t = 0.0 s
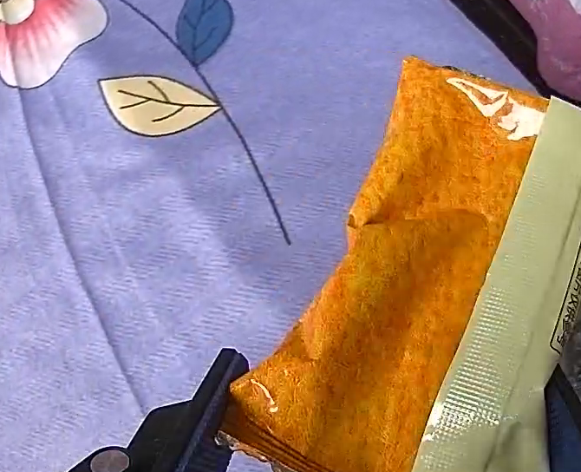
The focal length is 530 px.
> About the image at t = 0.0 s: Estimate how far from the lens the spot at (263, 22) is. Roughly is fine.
223 millimetres
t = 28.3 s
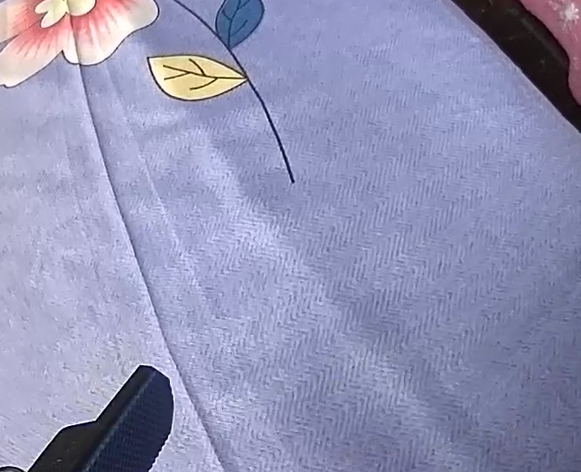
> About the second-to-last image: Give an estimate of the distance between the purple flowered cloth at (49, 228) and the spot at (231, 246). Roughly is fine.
72 millimetres
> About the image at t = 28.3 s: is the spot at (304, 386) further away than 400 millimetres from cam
no
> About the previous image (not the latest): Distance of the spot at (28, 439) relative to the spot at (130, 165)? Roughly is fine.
106 millimetres
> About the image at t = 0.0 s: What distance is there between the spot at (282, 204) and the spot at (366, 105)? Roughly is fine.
52 millimetres
